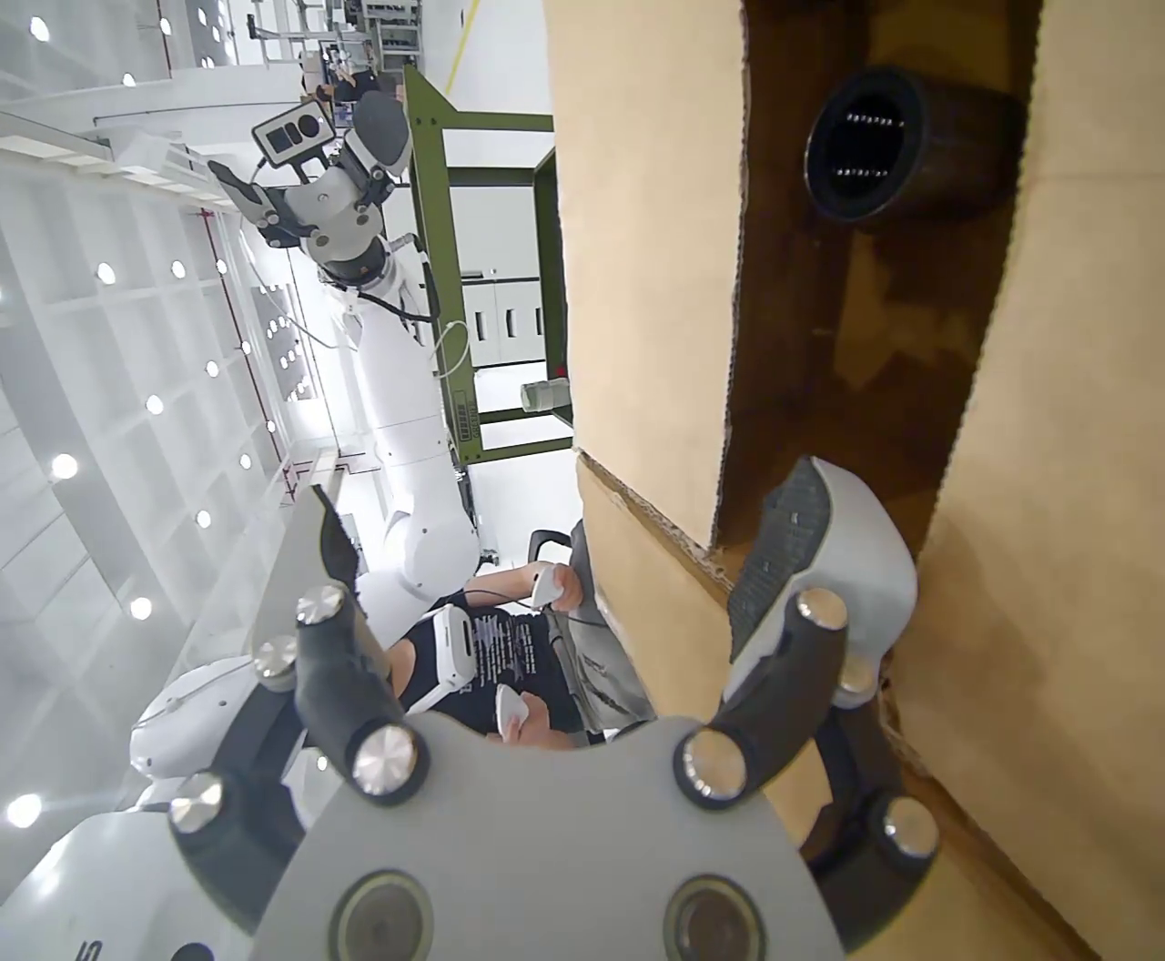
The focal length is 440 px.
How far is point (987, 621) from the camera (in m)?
0.073
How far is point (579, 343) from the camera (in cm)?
21.8
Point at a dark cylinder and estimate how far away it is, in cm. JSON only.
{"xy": [865, 146], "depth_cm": 15.6}
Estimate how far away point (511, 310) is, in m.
1.975
